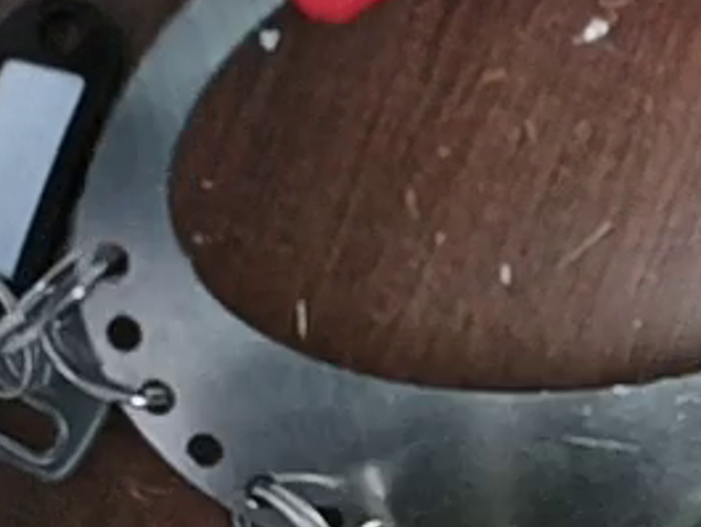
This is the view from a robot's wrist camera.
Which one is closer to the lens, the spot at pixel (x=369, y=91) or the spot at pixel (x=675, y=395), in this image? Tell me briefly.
Going with the spot at pixel (x=675, y=395).

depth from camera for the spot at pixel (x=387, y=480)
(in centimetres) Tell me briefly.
Approximately 10.4 cm.

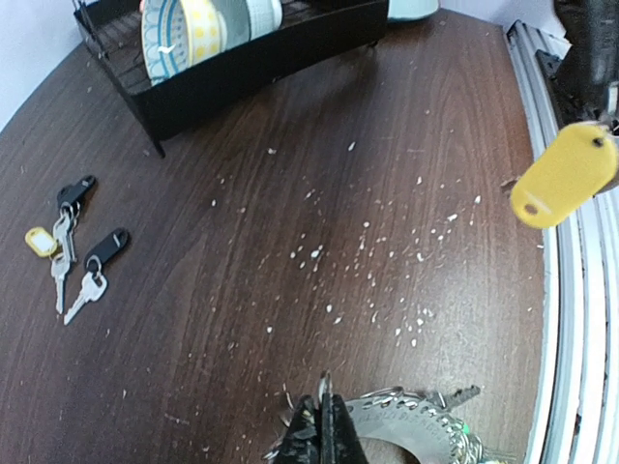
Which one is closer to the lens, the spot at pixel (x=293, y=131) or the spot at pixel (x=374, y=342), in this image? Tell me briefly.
Going with the spot at pixel (x=374, y=342).

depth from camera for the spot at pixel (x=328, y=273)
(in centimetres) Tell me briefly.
Approximately 22.3 cm.

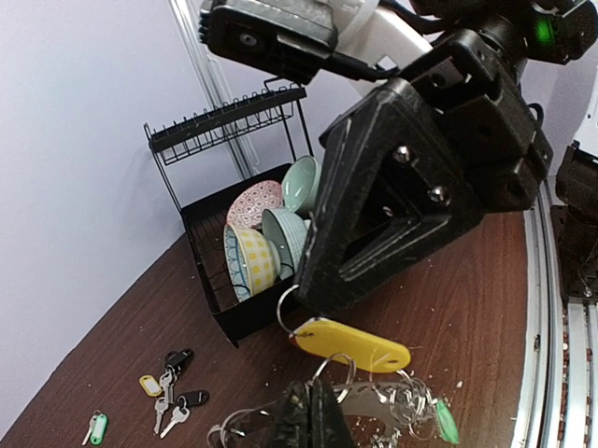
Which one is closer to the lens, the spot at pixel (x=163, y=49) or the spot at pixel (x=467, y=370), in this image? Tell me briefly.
Going with the spot at pixel (x=467, y=370).

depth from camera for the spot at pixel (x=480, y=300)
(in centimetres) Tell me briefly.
Approximately 34.2 cm.

